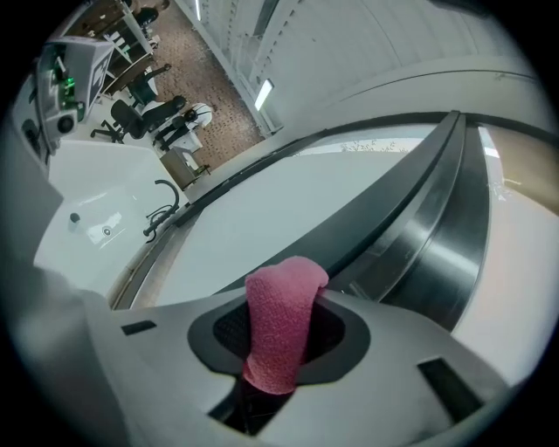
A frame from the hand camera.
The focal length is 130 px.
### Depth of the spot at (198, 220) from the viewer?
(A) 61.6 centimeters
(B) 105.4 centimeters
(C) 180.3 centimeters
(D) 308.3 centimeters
B

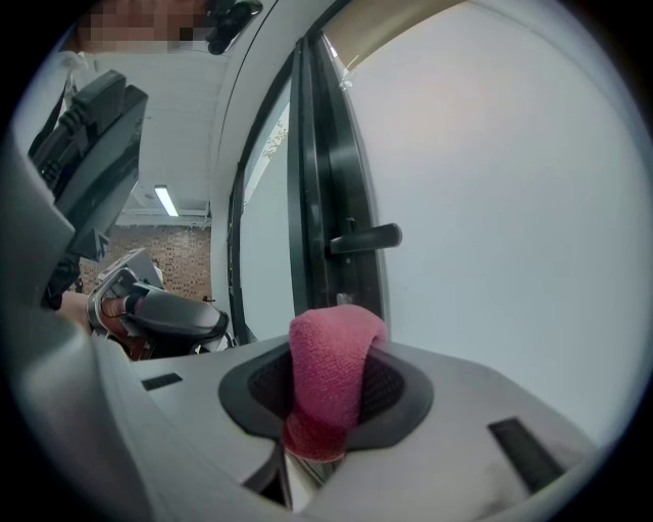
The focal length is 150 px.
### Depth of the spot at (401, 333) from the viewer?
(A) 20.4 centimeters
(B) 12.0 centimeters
A

